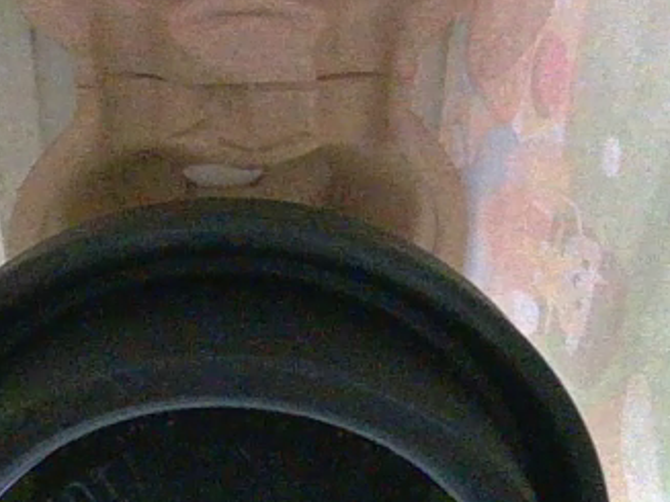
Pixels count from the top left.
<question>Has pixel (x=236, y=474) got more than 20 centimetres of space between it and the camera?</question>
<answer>No.</answer>
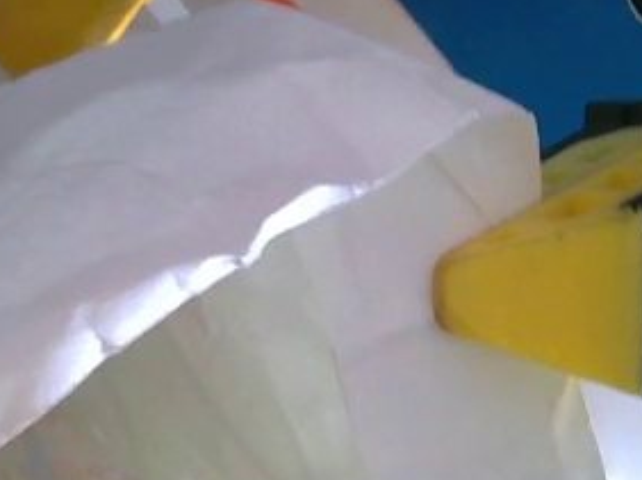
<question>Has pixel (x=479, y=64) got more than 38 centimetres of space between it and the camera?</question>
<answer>Yes.</answer>
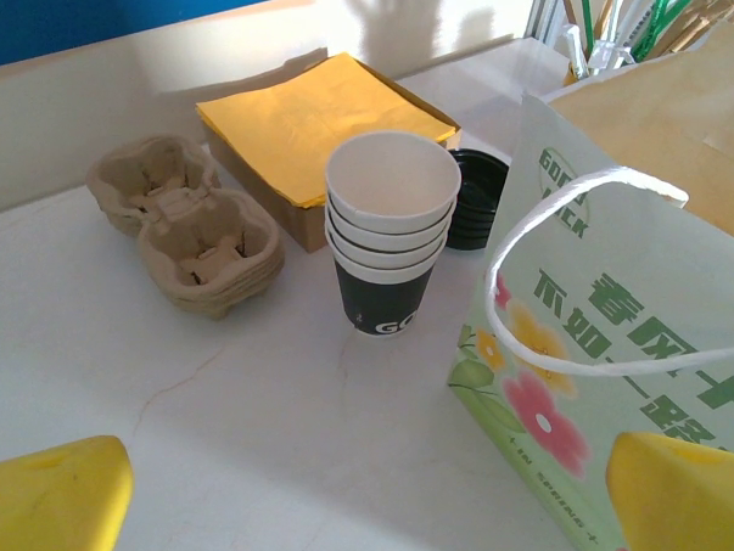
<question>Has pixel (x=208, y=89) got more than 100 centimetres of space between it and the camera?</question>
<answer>No.</answer>
